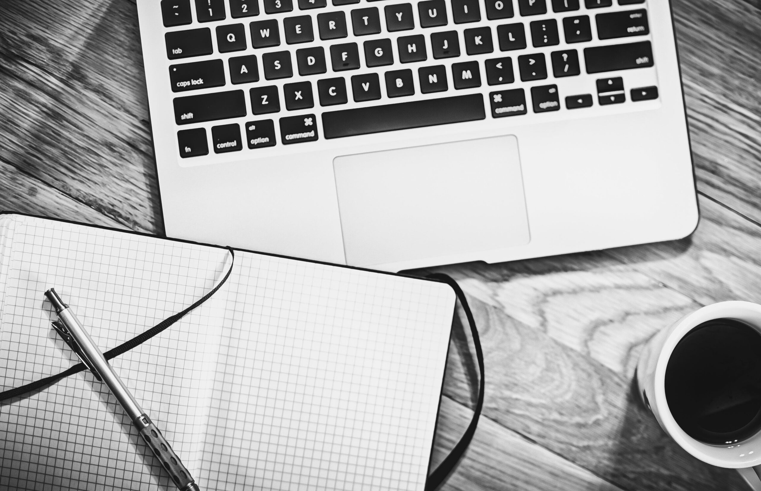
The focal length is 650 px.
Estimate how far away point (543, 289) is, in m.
0.41
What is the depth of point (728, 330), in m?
0.37
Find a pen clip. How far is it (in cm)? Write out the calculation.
Pixel: (74, 346)
Edges: (53, 320), (101, 381)
Apparent span = sqrt((101 - 53)^2 + (381 - 320)^2) = 78 px
Actual span: about 4.1 cm
Depth = focal length * actual span / apparent span = 650 * 4.1 / 78 = 34.2 cm
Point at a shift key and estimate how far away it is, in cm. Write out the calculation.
Pixel: (209, 106)
Edges: (174, 112), (245, 102)
Apparent span = sqrt((245 - 174)^2 + (112 - 102)^2) = 72 px
Actual span: about 4.2 cm
Depth = focal length * actual span / apparent span = 650 * 4.2 / 72 = 37.9 cm
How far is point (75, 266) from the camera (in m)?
0.36
